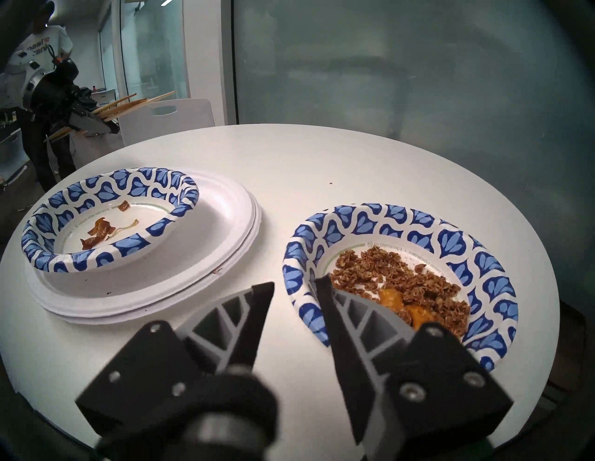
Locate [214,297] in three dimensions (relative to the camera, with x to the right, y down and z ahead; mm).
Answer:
(-67, 61, 184)

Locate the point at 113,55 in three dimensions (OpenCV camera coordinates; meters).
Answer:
(-2.816, -2.617, 2.719)

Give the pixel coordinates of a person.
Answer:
(61, 41)

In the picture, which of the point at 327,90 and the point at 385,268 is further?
the point at 327,90

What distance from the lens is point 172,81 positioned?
1.704m

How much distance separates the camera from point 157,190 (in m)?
0.267

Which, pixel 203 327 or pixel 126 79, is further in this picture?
pixel 126 79

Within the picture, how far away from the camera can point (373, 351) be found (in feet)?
0.217

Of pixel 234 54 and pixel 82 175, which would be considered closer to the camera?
pixel 82 175

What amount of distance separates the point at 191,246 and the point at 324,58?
87.7 cm

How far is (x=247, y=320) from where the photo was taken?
83mm

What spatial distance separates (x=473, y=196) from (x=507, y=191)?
0.336 m

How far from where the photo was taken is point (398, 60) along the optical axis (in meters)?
0.616

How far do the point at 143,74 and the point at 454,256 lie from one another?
10.598ft

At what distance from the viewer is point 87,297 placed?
0.521ft

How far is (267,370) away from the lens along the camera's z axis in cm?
13.9

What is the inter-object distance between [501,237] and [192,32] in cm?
173.2

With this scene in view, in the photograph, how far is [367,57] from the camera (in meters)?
0.678
